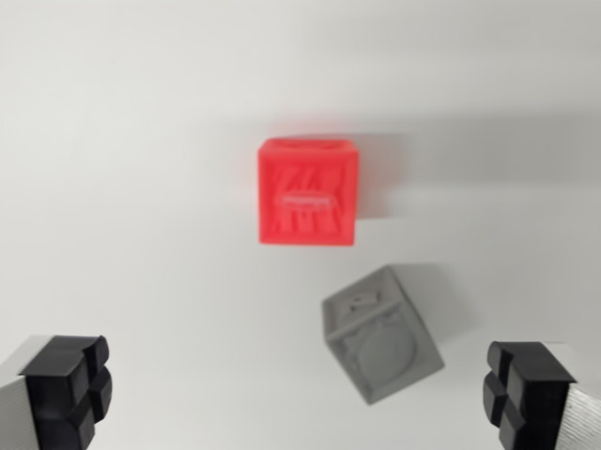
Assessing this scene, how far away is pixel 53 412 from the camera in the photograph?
0.297 ft

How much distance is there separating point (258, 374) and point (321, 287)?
0.273 feet

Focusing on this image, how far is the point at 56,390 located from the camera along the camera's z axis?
9.0 cm

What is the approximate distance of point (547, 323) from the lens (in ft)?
1.101

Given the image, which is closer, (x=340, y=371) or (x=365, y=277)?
(x=365, y=277)

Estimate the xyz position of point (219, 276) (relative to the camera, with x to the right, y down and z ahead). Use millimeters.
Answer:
(-61, 34, 328)

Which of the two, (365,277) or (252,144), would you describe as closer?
(252,144)

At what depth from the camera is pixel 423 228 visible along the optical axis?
12.47 inches

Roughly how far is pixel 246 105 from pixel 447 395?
0.252 m

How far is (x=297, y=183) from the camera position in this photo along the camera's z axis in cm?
25.5

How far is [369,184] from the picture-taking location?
0.308m

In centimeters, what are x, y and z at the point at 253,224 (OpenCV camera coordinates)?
(-3.6, -0.1, 31.7)

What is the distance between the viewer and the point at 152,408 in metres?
0.360

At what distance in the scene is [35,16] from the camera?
11.11 inches

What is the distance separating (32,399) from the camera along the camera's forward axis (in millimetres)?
89

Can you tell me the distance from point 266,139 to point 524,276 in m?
0.197

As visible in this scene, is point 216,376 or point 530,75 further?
point 216,376

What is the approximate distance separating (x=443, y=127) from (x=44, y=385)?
0.264 m

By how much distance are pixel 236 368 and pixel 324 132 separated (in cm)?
18.2

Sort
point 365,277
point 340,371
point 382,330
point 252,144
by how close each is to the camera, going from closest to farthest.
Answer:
point 382,330
point 252,144
point 365,277
point 340,371

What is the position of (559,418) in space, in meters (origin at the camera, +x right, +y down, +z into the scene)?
(0.048, 0.036, 0.091)

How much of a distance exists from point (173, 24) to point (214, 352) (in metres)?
0.220

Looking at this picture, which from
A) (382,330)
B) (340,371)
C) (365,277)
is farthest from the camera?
(340,371)
